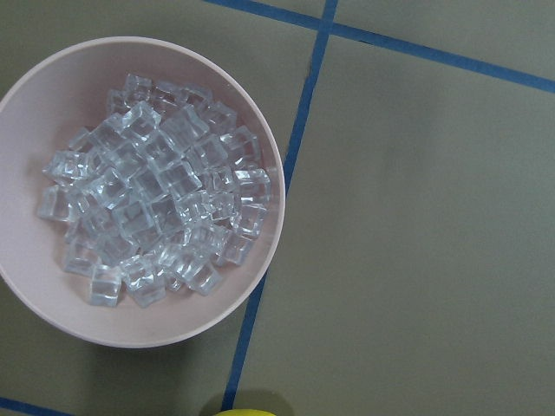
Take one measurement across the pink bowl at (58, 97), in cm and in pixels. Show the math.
Actual size ≈ 20.0 cm
Edges: (142, 38), (142, 347)
Size in the image = 347 - 38 = 309 px
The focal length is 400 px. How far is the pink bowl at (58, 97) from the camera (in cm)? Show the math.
Distance from the camera = focal length · actual size / size in the image = 400 · 20.0 / 309 = 25.9 cm
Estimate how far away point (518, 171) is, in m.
0.352
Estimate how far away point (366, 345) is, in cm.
36.4
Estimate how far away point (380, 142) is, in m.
0.351
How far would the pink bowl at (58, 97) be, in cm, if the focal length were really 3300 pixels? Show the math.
Distance from the camera = focal length · actual size / size in the image = 3300 · 20.0 / 309 = 213.6 cm
